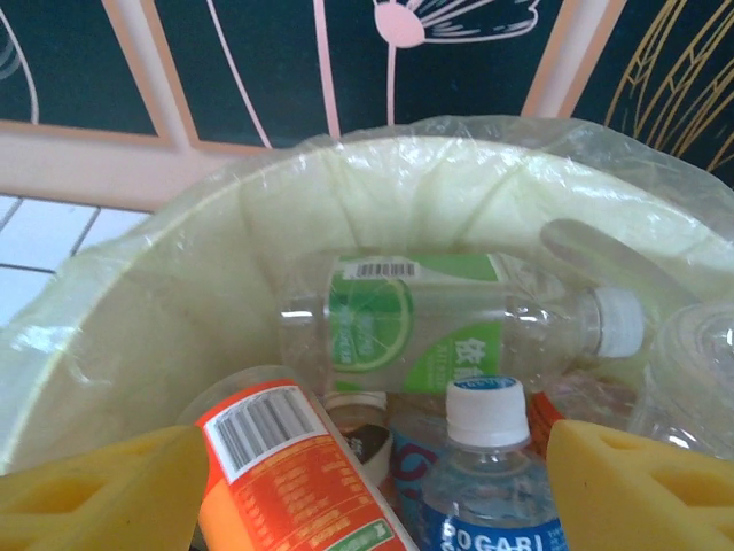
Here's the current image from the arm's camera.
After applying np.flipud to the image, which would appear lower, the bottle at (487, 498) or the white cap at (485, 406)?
the white cap
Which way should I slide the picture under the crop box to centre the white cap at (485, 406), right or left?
left
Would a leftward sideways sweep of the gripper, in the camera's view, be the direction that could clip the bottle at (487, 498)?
no
